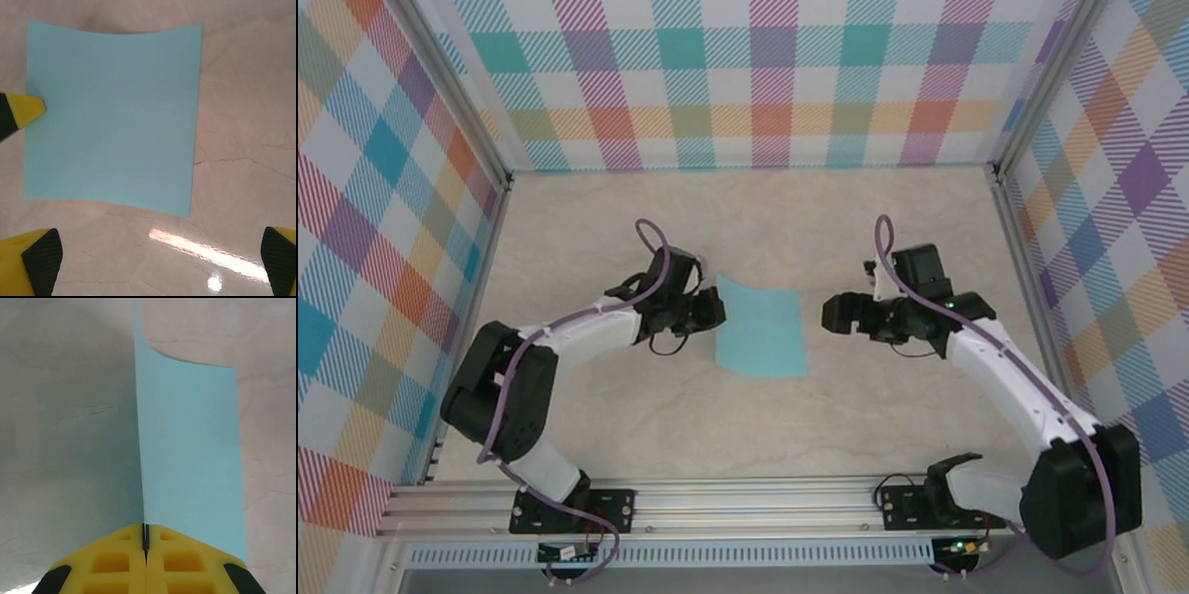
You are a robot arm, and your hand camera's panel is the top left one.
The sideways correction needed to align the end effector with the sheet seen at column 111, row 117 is 6cm left.
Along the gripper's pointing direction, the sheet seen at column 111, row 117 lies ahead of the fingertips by 21cm.
